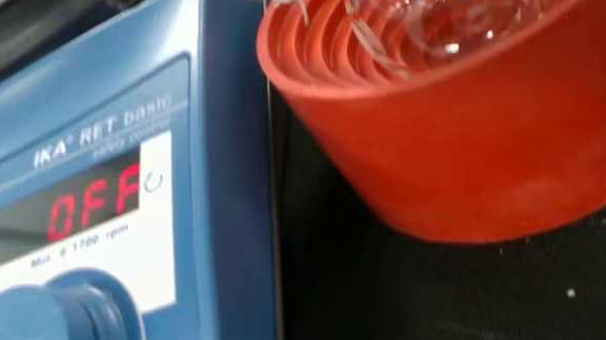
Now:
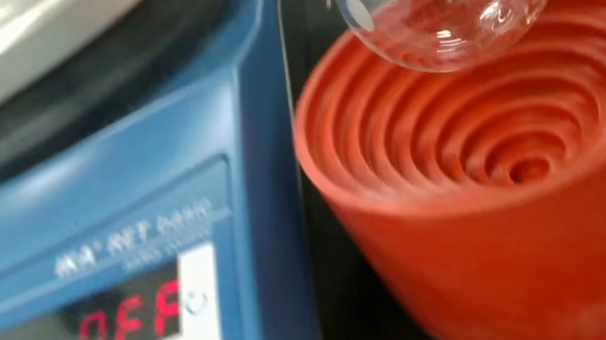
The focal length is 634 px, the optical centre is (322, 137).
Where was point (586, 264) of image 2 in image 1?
[514, 140]
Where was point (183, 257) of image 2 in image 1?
[144, 144]
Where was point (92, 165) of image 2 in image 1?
[67, 68]
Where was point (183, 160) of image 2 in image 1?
[149, 59]
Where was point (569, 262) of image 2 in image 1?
[497, 137]
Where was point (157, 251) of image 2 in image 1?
[121, 140]
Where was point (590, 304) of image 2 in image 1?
[522, 182]
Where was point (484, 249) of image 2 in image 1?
[416, 125]
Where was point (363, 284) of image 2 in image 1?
[330, 188]
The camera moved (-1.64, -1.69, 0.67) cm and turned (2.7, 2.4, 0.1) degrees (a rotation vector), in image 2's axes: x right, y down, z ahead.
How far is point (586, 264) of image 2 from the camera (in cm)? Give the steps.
In image 1: (514, 140)
Lens distortion: small
With the camera's turn undone = (514, 140) rotated by (-2.7, -2.4, -0.1) degrees = (486, 169)
Shift in x = 486 - 586 = -100 px
Pixels from centre = 486 - 322 = 164 px
Depth = (focal length * move right - pixels from centre * move ahead) / shift = (634 * (-1.64) - 164 * 0.67) / (-100) = (-1039.76 - 109.88) / (-100) = -1149.64 / (-100) = 11.5 cm
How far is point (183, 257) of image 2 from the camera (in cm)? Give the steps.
In image 1: (144, 144)
Lens distortion: small
With the camera's turn undone = (144, 144) rotated by (-2.7, -2.4, -0.1) degrees = (115, 175)
Shift in y = 175 - 257 = -82 px
Pixels from centre = 175 - 137 = 38 px
Depth = (focal length * move down - pixels from centre * move ahead) / shift = (634 * (-1.69) - 38 * 0.67) / (-82) = (-1071.46 - 25.46) / (-82) = -1096.92 / (-82) = 13.4 cm
